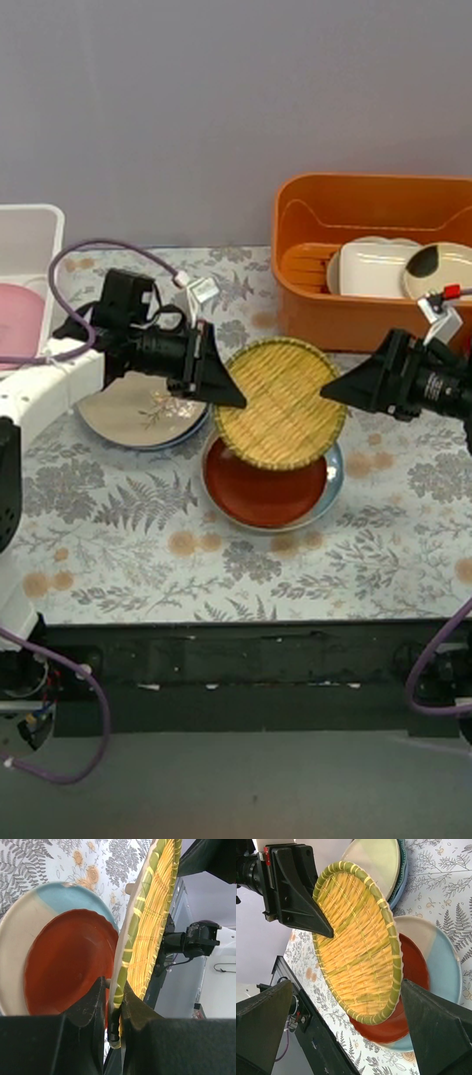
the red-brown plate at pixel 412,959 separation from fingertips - 6.3 in.
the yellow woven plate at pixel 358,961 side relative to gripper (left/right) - Right.
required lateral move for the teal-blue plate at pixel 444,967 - Right.
